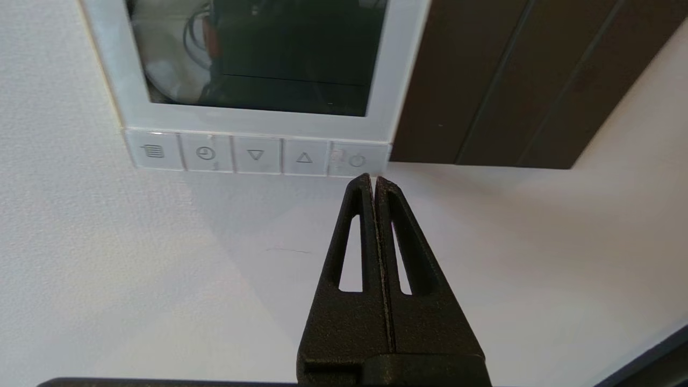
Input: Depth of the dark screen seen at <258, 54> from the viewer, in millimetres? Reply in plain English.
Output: The dark screen seen at <258, 54> has a depth from the camera of 94 millimetres.
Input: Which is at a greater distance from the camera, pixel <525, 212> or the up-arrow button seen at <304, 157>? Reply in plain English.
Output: Of the two, pixel <525, 212> and the up-arrow button seen at <304, 157>, the farther is pixel <525, 212>.
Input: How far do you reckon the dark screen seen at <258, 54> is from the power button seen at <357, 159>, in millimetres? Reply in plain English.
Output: The straight-line distance between the dark screen seen at <258, 54> and the power button seen at <357, 159> is 46 millimetres.
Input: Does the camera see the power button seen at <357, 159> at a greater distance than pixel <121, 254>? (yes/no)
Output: No.
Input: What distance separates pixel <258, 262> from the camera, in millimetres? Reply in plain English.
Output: Pixel <258, 262> appears at a camera distance of 178 millimetres.
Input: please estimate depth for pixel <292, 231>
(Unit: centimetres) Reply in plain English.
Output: In camera coordinates, pixel <292, 231> has a depth of 16.6 centimetres.
